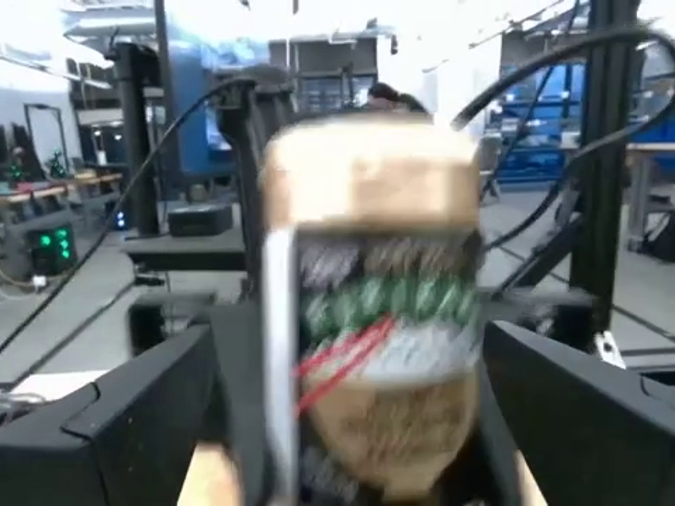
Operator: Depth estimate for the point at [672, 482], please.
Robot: 61 mm
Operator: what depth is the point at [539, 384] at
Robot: 87 mm
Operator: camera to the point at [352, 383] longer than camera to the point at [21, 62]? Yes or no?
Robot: No
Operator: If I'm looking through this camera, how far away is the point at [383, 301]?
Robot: 96 mm
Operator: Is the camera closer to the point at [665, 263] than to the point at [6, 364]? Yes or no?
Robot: No
